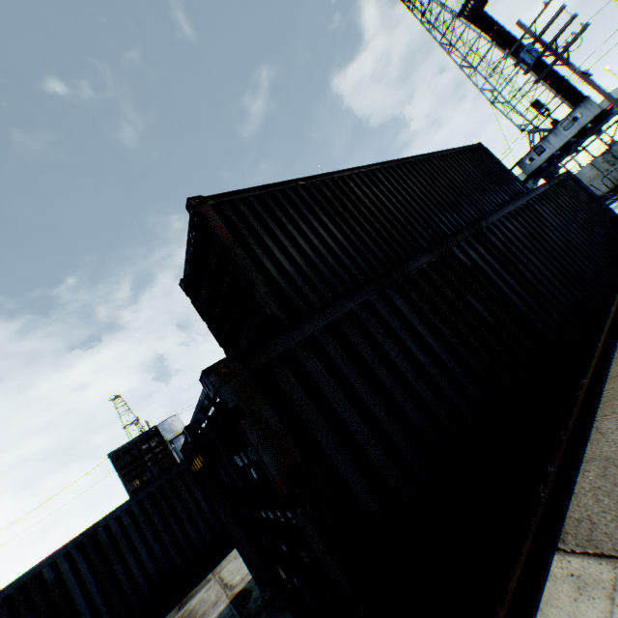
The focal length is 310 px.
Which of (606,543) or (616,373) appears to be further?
(616,373)

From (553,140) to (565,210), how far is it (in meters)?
31.0

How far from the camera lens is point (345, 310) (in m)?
3.26

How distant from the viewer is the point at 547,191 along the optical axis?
7855 millimetres

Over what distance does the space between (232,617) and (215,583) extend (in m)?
2.58

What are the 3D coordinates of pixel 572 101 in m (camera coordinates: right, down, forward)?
(26.68, -21.00, 31.33)

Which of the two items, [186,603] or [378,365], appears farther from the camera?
[186,603]

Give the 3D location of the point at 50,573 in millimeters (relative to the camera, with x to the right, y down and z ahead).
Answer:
(-6420, 6564, 7680)

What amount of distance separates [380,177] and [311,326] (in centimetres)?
631

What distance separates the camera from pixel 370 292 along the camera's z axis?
3545 mm

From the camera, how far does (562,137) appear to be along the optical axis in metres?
29.1

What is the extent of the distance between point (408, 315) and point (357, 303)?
0.69 m

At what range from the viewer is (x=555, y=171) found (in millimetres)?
38438

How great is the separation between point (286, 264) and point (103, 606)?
9.82m

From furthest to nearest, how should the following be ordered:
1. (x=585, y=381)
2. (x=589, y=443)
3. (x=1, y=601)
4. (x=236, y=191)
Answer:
(x=1, y=601) > (x=236, y=191) > (x=585, y=381) > (x=589, y=443)

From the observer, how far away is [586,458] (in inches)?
135

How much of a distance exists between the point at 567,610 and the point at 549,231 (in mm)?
6679

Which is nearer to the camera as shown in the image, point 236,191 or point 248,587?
point 236,191

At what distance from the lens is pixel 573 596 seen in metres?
2.35

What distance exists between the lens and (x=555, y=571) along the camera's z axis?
102 inches

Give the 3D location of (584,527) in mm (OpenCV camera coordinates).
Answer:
(2462, 1953, 2760)

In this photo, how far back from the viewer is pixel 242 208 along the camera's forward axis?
18.0 ft

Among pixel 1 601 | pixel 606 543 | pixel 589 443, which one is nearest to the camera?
pixel 606 543
